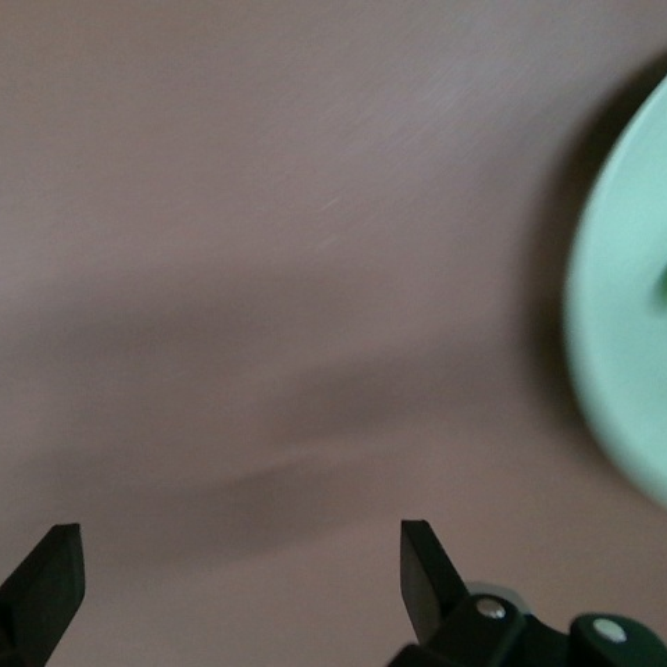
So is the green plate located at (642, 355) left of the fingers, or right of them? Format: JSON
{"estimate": "right"}
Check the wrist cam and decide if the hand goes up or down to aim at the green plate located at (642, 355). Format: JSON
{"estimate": "up"}
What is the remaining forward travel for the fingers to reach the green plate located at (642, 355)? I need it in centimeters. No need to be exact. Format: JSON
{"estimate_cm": 5}
